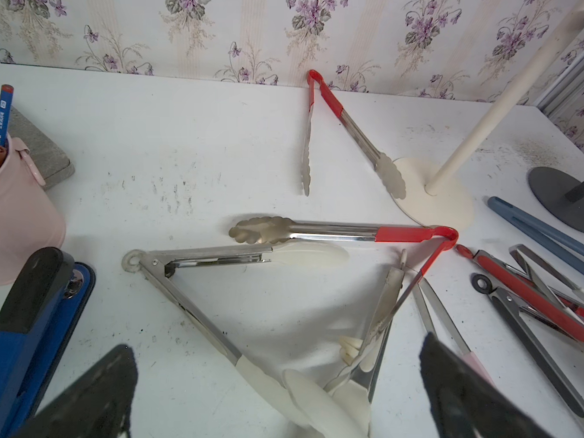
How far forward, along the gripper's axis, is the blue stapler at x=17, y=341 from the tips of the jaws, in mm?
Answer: 82 mm forward.
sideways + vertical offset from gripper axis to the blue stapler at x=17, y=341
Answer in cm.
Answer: Move the gripper 19.2 cm to the left and 9.9 cm down.
